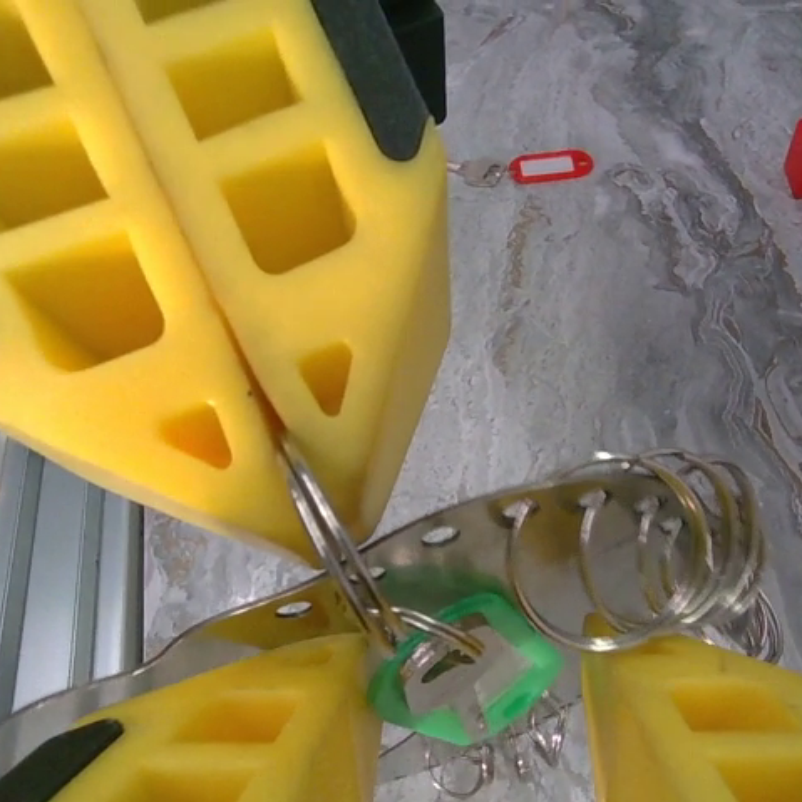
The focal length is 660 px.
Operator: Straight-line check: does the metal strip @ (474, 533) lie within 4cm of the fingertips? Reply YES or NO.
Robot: YES
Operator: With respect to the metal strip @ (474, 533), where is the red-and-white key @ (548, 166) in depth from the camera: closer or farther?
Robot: Farther
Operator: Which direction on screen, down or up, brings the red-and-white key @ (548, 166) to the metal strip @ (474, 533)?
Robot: Down
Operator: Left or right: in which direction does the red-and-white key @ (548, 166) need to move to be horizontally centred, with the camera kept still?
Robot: Left
